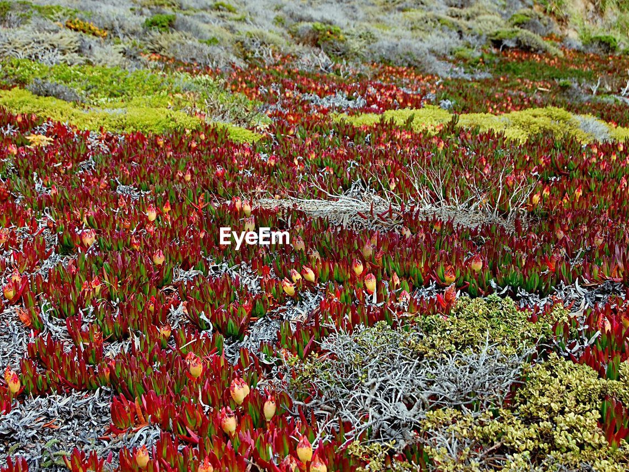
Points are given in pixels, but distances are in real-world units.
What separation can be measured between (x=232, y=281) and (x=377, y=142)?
413cm

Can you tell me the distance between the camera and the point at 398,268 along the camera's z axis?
335 centimetres

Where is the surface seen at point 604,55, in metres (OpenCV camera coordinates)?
(11.80, -7.34, 21.11)

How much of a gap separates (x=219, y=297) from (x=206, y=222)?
1.22 metres

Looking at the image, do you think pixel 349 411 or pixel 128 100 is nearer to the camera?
pixel 349 411

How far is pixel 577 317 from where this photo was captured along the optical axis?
286cm

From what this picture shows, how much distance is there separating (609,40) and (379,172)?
21.7m

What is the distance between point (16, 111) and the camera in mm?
7588

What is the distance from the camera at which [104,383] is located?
247 cm

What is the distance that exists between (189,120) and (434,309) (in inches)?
223

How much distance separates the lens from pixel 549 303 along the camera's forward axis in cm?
300

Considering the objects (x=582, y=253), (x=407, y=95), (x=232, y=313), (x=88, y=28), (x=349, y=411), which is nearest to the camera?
(x=349, y=411)

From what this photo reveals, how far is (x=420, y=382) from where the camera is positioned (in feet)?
7.19

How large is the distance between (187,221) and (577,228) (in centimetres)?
306

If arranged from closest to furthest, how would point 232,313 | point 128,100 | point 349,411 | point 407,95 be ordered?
point 349,411 < point 232,313 < point 128,100 < point 407,95

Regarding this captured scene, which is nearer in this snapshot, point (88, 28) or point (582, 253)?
point (582, 253)

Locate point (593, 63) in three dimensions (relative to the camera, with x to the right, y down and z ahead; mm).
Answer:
(9785, -6051, 18227)

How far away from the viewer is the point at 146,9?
18626 mm

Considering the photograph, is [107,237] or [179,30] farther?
[179,30]

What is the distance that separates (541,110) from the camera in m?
9.00

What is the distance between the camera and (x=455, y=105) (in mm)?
10130

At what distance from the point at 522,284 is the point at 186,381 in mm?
2080

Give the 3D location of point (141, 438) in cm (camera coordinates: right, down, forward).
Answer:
(-74, 86, 219)
